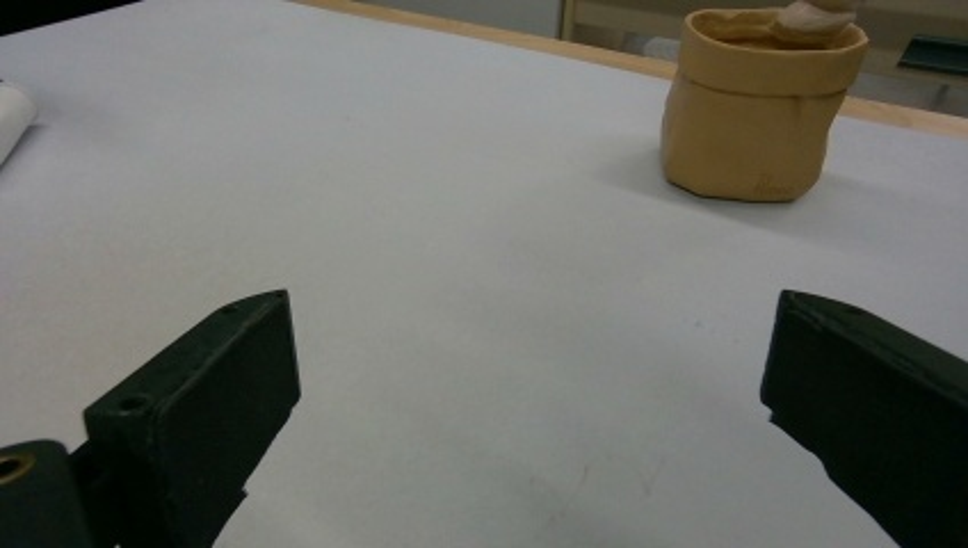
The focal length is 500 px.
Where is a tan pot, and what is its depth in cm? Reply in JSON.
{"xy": [754, 99], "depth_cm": 21.6}
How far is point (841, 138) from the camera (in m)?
0.306
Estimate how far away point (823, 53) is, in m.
0.200
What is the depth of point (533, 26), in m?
1.391
